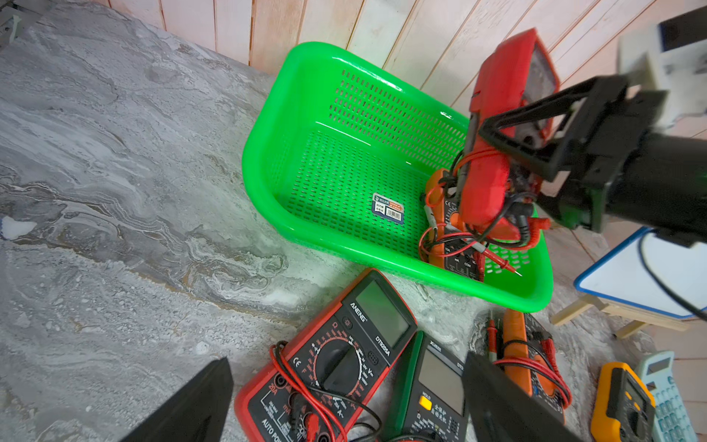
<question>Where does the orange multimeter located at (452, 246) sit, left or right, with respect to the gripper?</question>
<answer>Right</answer>
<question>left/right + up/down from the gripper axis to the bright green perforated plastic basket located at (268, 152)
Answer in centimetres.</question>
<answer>7.5 cm to the left, 4.0 cm up</answer>
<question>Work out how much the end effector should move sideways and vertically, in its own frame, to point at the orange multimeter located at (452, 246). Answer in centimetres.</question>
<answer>13.9 cm to the right, 8.4 cm down</answer>
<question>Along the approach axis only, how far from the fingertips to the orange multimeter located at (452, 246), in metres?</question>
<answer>0.221 m</answer>
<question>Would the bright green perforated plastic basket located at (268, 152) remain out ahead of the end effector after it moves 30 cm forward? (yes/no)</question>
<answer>No</answer>
